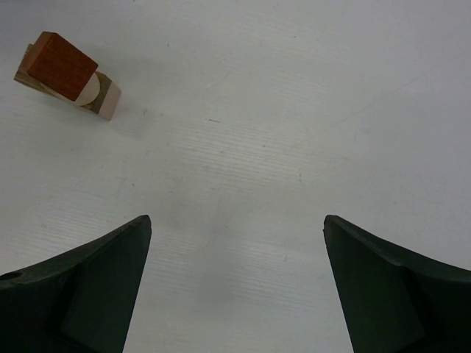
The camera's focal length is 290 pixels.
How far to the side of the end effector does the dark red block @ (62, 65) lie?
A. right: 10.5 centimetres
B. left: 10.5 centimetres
B. left: 10.5 centimetres
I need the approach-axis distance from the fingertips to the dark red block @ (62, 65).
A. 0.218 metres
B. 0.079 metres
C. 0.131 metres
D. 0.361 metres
B. 0.079 metres
